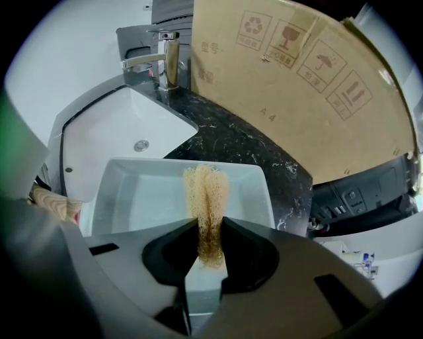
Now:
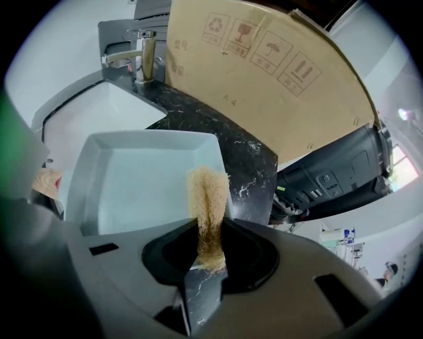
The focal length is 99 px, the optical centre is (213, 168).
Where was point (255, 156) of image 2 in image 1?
[292, 181]
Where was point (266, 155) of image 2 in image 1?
[302, 179]
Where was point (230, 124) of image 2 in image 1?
[267, 142]
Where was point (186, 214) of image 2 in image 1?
hidden
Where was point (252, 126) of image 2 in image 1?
[289, 145]
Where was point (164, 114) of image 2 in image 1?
[195, 130]
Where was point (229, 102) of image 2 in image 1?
[267, 117]
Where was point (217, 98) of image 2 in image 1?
[252, 112]
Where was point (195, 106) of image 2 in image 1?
[227, 119]
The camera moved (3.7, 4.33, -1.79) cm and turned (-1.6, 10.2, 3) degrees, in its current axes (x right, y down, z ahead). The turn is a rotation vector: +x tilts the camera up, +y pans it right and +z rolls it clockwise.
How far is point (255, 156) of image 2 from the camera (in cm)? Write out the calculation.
Same point in image 1: (292, 181)
Lens distortion: too large to triangulate
Depth ≈ 22.8 cm
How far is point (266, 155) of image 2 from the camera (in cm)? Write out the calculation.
Same point in image 1: (302, 179)
Lens distortion: too large to triangulate
Depth ≈ 24.5 cm
